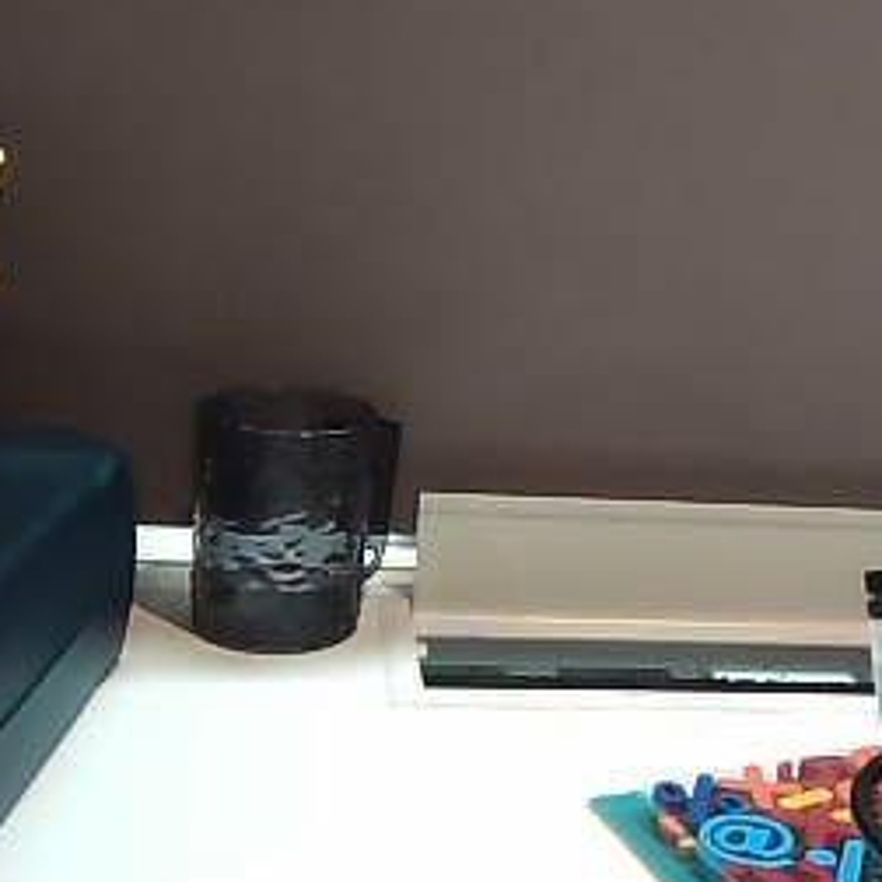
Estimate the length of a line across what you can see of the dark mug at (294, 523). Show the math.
Real size ≈ 11.3 cm
Opposite edges: (292, 650), (298, 391)
Apparent size = √((298 - 292)² + (650 - 391)²) = 259 px
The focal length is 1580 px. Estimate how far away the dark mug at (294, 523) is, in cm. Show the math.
Distance = focal length · real size / apparent size = 1580 · 11.3 / 259 = 68.9 cm
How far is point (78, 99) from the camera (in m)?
0.69
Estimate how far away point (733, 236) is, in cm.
75.3
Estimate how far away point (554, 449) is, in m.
0.77
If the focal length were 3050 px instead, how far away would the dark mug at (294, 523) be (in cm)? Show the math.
Distance = focal length · real size / apparent size = 3050 · 11.3 / 259 = 133.1 cm
